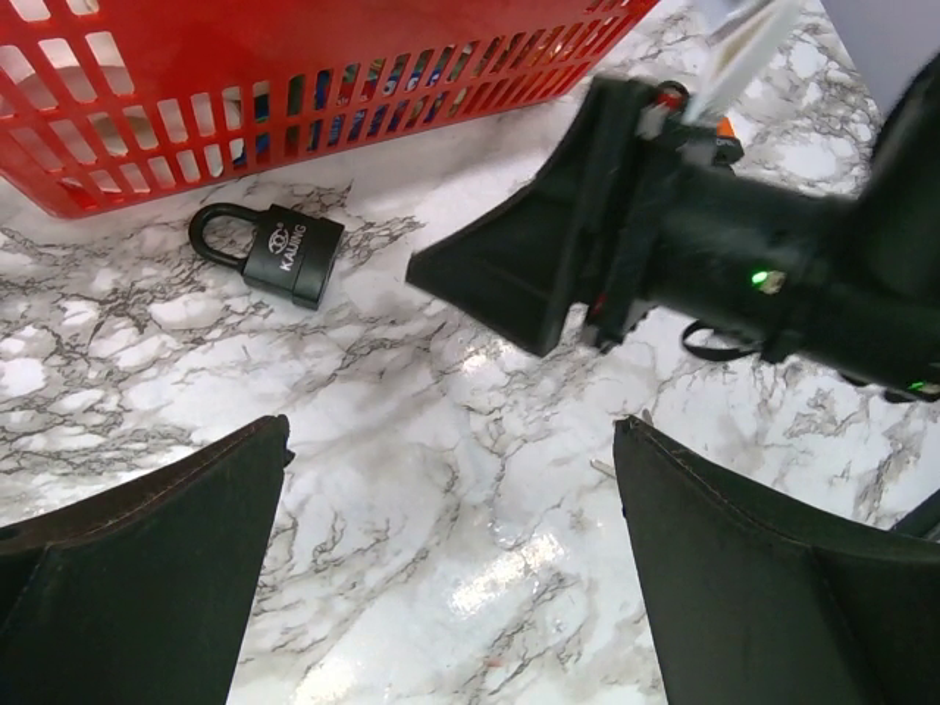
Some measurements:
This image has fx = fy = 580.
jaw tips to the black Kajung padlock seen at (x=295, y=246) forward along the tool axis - 196 millimeters
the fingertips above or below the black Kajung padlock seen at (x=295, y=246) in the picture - below
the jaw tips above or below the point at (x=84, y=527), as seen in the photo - above
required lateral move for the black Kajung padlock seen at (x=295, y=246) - left
